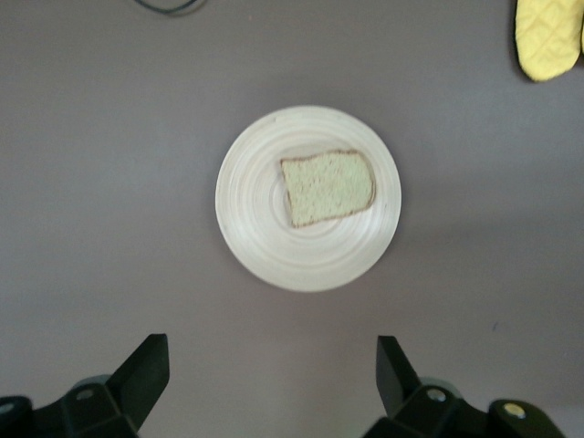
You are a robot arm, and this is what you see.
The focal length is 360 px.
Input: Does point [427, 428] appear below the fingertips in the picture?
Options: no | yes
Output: yes
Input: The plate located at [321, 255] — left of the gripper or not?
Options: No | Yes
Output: No
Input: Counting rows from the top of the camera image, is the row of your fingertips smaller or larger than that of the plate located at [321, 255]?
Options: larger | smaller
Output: larger
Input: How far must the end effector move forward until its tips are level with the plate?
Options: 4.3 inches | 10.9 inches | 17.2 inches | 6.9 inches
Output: 17.2 inches
